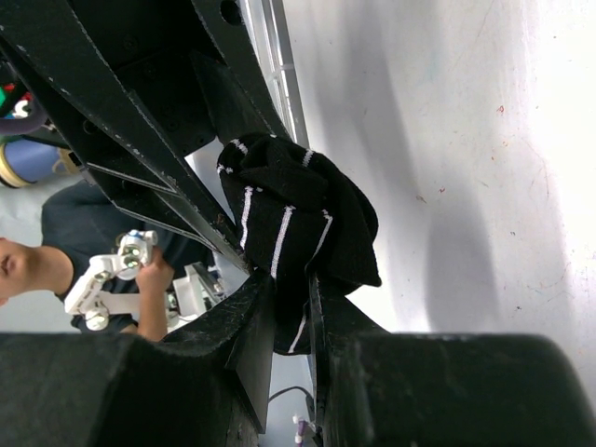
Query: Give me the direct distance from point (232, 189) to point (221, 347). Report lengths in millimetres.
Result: Best guess: 58mm.
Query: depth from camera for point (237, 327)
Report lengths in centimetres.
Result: 8.1cm or so.
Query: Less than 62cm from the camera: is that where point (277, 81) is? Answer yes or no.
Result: Yes
